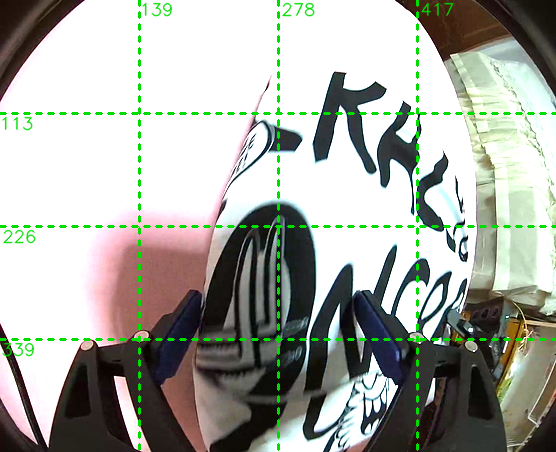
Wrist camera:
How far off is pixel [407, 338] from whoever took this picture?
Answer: 7.0 centimeters
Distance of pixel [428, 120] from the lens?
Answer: 30.4 centimeters
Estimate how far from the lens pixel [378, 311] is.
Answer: 9.5 centimeters
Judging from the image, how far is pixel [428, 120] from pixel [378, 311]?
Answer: 42.2 centimeters
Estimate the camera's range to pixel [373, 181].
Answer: 13.9 centimeters
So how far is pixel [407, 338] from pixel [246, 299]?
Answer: 7.6 centimeters
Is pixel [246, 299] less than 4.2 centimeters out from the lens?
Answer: nope
